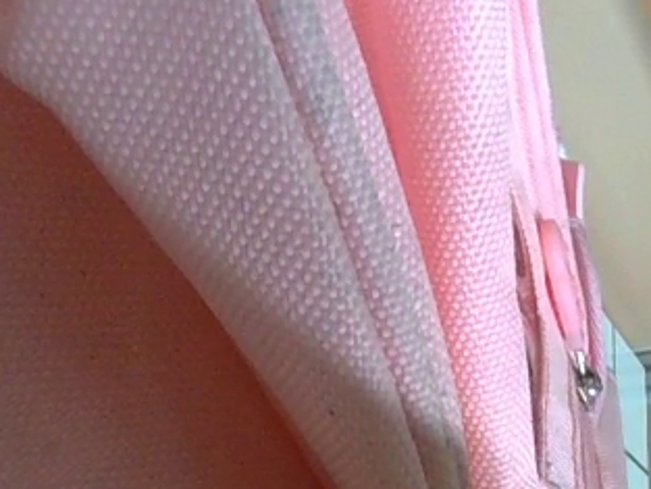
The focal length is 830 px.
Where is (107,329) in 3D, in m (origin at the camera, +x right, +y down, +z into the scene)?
(-0.024, 0.010, 0.095)

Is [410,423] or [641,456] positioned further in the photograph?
[641,456]

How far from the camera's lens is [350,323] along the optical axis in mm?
74

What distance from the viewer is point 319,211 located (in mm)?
73

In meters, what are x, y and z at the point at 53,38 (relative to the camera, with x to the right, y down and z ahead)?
(-0.023, -0.017, 0.076)

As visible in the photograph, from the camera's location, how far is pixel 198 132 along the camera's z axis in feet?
0.24

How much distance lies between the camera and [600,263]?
621mm

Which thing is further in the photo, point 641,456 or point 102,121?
point 641,456

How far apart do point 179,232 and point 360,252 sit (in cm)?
1.6

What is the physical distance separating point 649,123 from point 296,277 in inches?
18.00

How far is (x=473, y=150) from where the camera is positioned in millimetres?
97

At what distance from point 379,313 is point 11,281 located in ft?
0.14

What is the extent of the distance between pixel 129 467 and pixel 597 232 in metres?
0.54

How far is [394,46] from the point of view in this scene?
9.8cm

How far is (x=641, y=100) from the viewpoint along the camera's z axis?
0.46 m

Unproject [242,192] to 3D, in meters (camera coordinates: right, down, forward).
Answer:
(-0.007, -0.004, 0.074)

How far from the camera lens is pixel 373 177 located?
3.02 inches

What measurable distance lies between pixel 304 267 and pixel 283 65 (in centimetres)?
1.7

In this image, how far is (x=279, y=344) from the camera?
7.5cm

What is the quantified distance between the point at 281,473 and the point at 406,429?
1.01 inches
